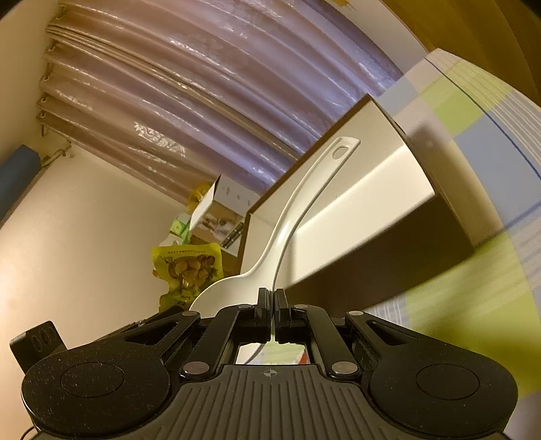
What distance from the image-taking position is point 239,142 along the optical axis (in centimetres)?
150.3

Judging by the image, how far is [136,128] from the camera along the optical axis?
59.59 inches

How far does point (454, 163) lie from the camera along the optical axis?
0.261 meters

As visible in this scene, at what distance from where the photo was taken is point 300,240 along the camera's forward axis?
1.683 feet

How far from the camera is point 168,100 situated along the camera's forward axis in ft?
4.357

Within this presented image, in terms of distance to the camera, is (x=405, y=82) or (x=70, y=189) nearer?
(x=405, y=82)

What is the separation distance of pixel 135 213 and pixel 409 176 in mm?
2032

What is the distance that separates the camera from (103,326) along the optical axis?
56.74 inches

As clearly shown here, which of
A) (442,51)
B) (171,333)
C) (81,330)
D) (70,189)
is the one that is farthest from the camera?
(70,189)

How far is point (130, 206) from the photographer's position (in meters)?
1.864

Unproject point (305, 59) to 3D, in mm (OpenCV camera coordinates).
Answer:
(190, -945, 1127)

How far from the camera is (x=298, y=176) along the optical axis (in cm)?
43.5

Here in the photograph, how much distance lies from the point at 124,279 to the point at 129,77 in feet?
4.667

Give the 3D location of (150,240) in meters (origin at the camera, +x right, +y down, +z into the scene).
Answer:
(-0.962, 0.049, 1.865)

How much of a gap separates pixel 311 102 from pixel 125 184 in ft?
5.347

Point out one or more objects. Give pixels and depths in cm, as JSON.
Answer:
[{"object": "white plastic spoon", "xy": [298, 210], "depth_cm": 14.6}]

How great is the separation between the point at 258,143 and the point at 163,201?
1.042 meters
